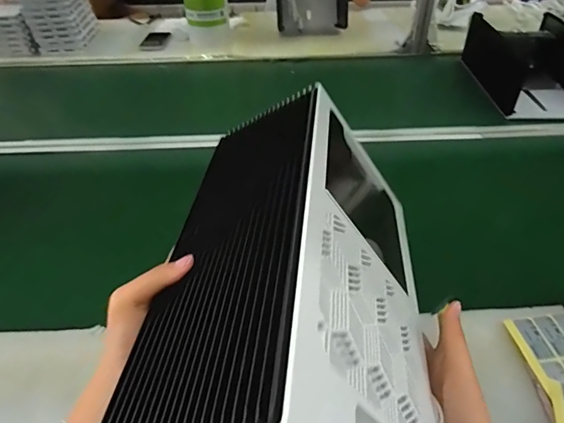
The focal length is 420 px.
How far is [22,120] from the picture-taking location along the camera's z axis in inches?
43.19

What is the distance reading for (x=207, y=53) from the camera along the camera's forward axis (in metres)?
1.197

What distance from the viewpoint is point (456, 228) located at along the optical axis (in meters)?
0.930

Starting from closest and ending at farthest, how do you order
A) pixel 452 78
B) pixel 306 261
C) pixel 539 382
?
pixel 306 261 < pixel 539 382 < pixel 452 78

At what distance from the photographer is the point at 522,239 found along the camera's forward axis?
0.843 m

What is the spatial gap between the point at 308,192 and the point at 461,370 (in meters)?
0.200

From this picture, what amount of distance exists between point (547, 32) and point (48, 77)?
1327mm

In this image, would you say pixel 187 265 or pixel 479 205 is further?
pixel 479 205

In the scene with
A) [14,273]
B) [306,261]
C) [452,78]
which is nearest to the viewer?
[306,261]

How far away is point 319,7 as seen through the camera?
128.5 centimetres

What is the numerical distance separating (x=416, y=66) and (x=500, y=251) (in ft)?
2.064

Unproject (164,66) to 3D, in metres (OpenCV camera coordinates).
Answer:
(-0.332, -0.412, 1.160)

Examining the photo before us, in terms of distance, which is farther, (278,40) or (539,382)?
(278,40)

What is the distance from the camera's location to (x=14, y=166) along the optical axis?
83.8 centimetres

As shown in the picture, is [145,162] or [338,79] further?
[338,79]

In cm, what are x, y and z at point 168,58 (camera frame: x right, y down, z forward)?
(-32.6, -44.1, 117.4)

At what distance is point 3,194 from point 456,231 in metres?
0.931

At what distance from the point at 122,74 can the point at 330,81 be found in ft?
1.938

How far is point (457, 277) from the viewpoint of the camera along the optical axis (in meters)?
0.908

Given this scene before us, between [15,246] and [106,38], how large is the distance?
0.767 meters

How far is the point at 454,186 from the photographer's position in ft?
3.091

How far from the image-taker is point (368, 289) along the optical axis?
0.336 metres

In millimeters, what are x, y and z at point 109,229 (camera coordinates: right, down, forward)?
(-341, 33, 841)
